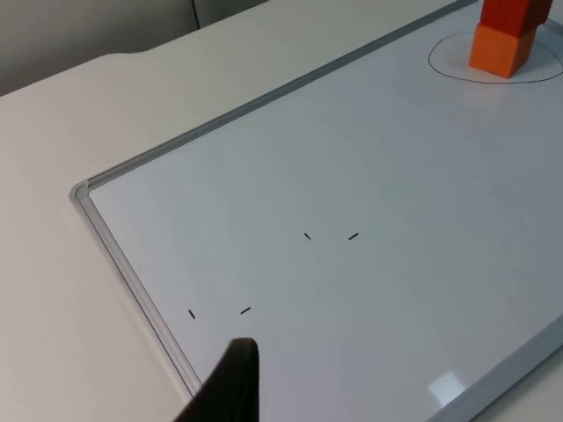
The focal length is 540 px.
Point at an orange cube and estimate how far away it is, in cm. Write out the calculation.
Pixel: (499, 53)
Opposite edges: (473, 43), (529, 54)
Size in pixels = √((529 - 473)² + (54 - 43)²) = 57 px
Real size ≈ 6.3 cm
Distance from the camera = focal length × real size / size in pixels = 540 × 6.3 / 57 = 59.7 cm
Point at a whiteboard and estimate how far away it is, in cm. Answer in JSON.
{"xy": [362, 221], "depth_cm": 49.2}
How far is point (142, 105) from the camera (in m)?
0.649
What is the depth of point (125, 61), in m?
0.717
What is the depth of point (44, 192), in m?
0.565
